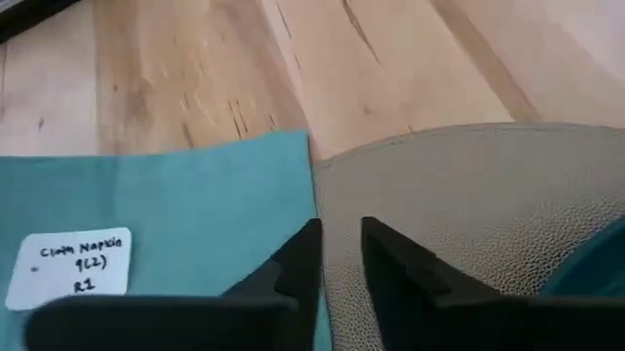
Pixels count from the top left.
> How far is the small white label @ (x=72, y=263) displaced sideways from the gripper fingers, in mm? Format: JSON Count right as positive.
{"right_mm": -144}
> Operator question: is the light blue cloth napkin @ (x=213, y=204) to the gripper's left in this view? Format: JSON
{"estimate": true}
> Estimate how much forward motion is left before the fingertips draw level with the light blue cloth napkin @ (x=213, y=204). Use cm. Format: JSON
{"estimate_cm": 5.5}
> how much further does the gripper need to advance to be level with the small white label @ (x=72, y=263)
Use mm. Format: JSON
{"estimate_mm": 49}
